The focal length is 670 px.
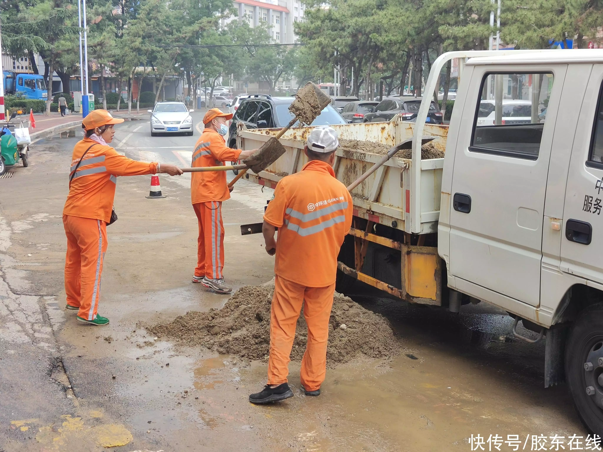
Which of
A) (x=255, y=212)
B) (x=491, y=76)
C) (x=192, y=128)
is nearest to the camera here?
(x=491, y=76)

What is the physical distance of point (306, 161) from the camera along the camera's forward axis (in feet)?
21.1

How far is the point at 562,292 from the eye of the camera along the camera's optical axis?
3891 millimetres

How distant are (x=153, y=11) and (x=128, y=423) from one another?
2158 inches

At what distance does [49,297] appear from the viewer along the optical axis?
258 inches

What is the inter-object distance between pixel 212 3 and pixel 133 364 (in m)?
66.9

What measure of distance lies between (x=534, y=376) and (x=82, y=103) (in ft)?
126

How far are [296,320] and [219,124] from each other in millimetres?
3270

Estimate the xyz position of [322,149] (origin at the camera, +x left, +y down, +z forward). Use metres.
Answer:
(-0.13, -0.47, 4.14)

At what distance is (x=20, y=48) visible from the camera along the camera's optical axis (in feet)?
126

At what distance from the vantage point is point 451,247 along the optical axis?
15.4 feet

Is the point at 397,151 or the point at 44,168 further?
the point at 44,168

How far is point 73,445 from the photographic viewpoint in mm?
3734

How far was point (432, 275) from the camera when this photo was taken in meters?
4.96

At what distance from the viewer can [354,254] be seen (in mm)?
6051

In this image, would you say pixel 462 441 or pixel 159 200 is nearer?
pixel 462 441

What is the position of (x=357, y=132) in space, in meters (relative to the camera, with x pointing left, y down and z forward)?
(-0.64, -1.07, 7.68)

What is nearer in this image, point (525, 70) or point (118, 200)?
point (525, 70)

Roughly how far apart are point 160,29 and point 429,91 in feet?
180

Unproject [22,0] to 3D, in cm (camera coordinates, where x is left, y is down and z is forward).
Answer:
(1756, -1419, 4203)

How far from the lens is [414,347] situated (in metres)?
5.40

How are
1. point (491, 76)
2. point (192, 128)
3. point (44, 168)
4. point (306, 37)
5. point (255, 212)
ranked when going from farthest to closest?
point (306, 37), point (192, 128), point (44, 168), point (255, 212), point (491, 76)

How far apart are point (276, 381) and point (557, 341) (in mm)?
1770
